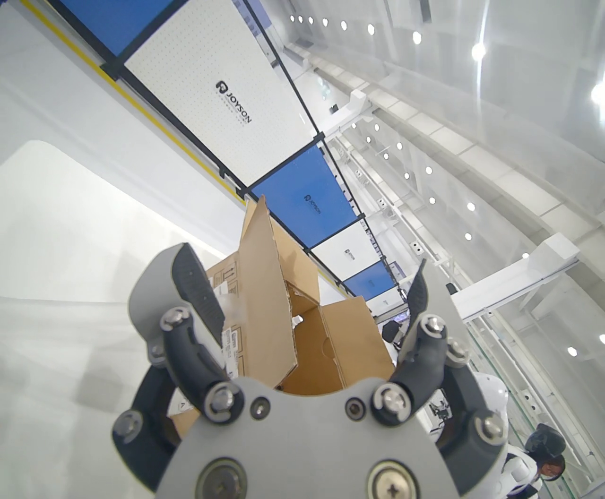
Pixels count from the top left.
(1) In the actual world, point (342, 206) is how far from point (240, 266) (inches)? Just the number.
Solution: 117.2
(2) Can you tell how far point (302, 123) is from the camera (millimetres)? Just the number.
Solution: 2248
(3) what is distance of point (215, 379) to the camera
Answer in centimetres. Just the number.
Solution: 6.4
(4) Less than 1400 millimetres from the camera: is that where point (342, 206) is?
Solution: no
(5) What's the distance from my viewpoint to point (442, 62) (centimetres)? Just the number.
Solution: 422.5
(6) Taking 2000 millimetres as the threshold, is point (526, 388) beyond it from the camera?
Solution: yes
